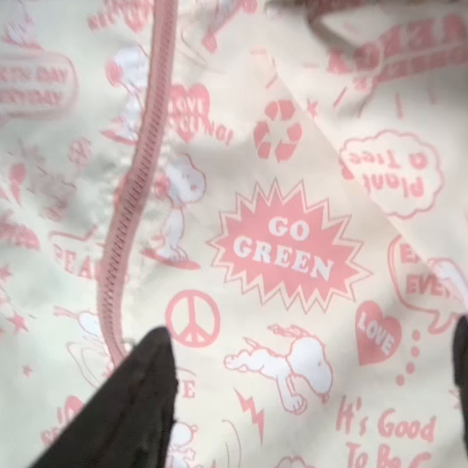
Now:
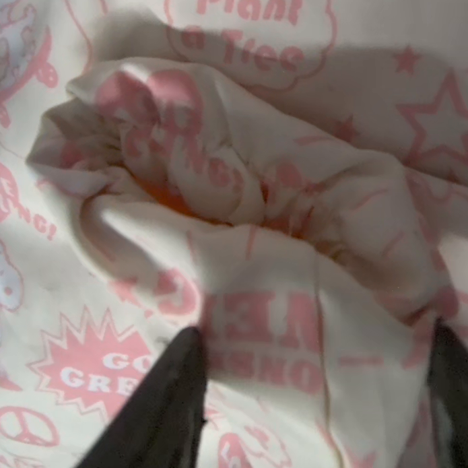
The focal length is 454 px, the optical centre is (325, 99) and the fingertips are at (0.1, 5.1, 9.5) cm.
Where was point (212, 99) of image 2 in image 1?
out of view
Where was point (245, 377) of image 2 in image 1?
[421, 71]
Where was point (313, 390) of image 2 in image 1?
[464, 61]
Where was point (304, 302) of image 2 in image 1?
[452, 17]
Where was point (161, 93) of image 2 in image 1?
out of view
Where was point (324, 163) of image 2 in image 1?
out of view
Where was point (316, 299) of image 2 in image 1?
[459, 13]
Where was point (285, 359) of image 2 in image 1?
[445, 50]
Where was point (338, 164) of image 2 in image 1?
out of view
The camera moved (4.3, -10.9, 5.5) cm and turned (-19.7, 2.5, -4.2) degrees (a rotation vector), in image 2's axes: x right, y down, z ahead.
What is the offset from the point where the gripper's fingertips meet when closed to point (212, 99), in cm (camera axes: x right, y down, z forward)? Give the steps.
Match in image 1: out of view, so can't triangulate
Estimated depth ≈ 10.9 cm
Right of the camera = (x - centre x) * depth / focal length = (212 - 325) * 10.9 / 454 = -2.7 cm
Down from the camera = (y - centre y) * depth / focal length = (99 - 99) * 10.9 / 454 = 0.0 cm
From the fingertips = (right, down, depth) - fingertips = (-2.7, 0.0, 10.9) - (0.1, 5.1, 9.5) = (-2.8, -5.1, 1.4) cm
If I closed now, would that point be between the fingertips? no
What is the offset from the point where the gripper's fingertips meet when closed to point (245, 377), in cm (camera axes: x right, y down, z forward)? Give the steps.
Match in image 1: (421, 71)
Lens distortion: small
Corrected for the turn = (421, 71) rotated by (19.7, -2.5, 4.2) degrees = (415, -87)
Disparity in y = -87 - 377 = -464 px
Pixels from centre = -87 - 99 = -186 px
Depth = (focal length * move down - pixels from centre * move ahead) / disparity = (454 * (-10.9) - (-186) * 5.5) / (-464) = (-4948.6 - (-1023)) / (-464) = -3925.6 / (-464) = 8.5 cm
Right of the camera ≈ -1.5 cm
Down from the camera ≈ 4.8 cm
From the fingertips = (right, down, depth) - fingertips = (-1.5, 4.8, 8.5) - (0.1, 5.1, 9.5) = (-1.6, -0.3, -1.0) cm
If I closed now, would that point be between the fingertips? yes
